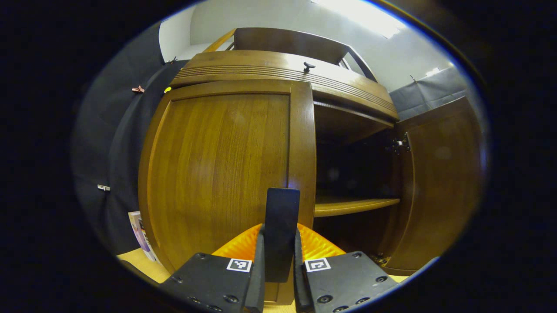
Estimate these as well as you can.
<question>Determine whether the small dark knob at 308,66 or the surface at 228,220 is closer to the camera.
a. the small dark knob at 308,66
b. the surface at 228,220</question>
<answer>b</answer>
